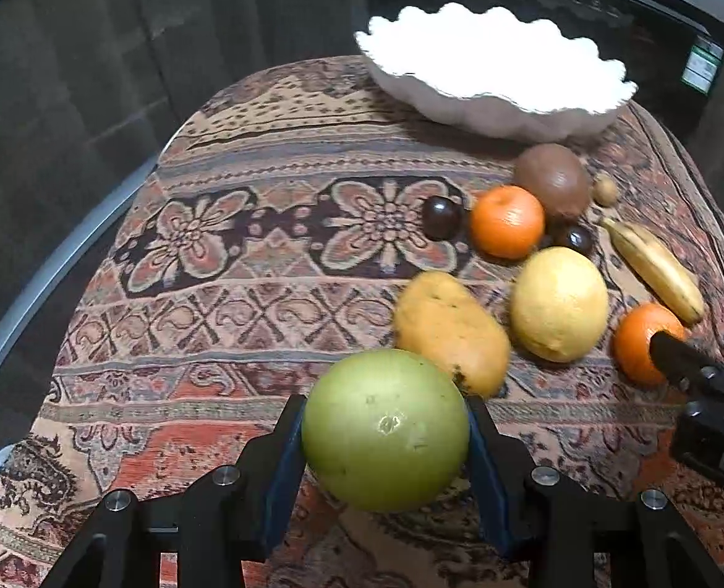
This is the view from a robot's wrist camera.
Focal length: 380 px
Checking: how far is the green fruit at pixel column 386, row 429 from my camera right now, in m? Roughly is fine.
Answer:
That's 0.08 m.
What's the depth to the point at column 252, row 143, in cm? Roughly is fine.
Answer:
33 cm, roughly.
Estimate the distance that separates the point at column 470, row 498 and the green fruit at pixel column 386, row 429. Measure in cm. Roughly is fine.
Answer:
My estimate is 10 cm.
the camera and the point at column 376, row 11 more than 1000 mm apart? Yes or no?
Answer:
no
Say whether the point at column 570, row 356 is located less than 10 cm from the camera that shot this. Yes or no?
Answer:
no
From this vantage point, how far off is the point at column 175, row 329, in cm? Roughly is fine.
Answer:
Its depth is about 22 cm.
